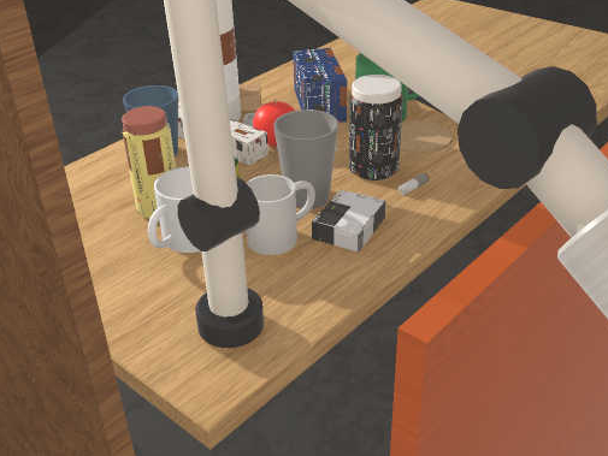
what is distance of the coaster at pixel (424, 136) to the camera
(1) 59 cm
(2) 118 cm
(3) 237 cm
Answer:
2
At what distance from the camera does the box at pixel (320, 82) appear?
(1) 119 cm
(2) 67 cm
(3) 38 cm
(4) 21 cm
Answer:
1
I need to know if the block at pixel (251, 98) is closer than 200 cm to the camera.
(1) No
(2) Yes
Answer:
2
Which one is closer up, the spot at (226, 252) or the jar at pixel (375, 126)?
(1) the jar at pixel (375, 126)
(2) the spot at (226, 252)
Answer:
2
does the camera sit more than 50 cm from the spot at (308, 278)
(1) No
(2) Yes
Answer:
2
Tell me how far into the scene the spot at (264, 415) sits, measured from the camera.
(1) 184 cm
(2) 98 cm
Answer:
1
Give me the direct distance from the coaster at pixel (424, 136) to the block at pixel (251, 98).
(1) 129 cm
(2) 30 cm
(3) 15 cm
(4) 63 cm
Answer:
2
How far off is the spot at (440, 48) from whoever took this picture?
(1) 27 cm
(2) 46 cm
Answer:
2
